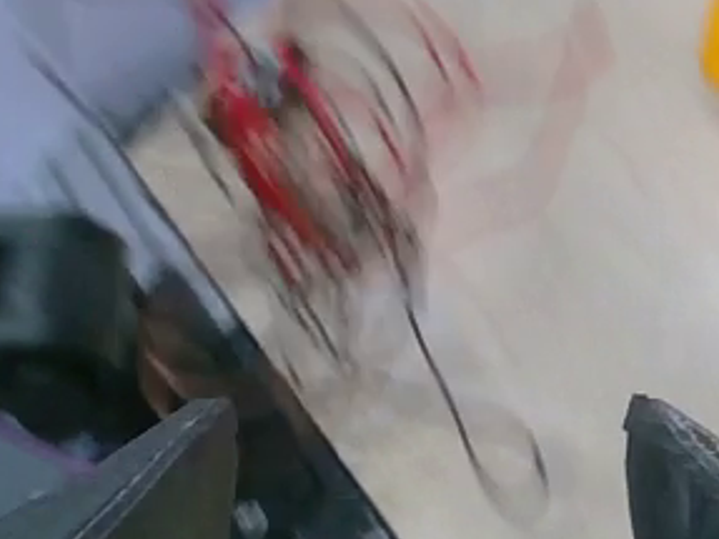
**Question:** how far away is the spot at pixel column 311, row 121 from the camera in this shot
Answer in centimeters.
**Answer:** 57.8

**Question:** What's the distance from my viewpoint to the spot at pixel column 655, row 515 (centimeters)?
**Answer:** 12.5

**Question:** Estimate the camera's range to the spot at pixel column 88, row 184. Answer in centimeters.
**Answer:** 68.5

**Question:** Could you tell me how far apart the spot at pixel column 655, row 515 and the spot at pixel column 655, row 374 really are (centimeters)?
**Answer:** 26.7

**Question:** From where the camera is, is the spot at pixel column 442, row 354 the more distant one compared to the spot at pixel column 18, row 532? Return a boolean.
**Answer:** true

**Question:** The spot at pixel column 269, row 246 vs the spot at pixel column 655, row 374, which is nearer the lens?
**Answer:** spot at pixel column 655, row 374

